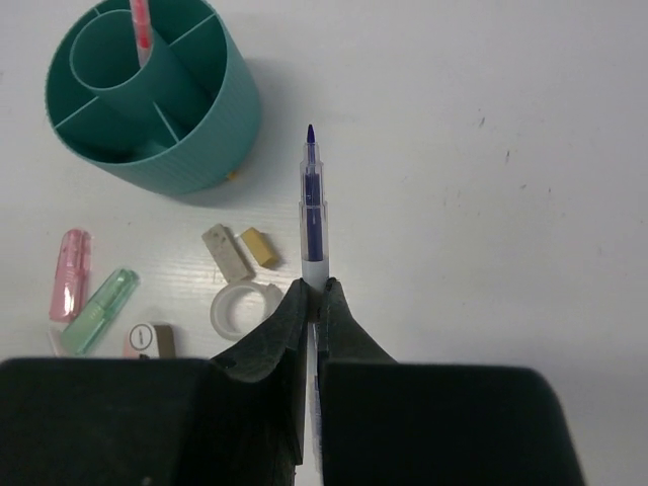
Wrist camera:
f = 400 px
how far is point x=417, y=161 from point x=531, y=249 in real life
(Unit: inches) It comes to 5 inches.
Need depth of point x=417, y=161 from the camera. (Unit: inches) Somewhere near 13 inches.
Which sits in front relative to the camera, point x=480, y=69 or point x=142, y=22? Point x=142, y=22 sits closer.
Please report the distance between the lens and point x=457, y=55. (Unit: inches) 14 inches.
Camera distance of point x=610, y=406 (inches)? 11 inches, roughly.
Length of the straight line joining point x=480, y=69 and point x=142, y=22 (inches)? Roughly 11 inches in a straight line.
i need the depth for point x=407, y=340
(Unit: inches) About 12 inches.
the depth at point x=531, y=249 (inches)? Estimated at 12 inches.
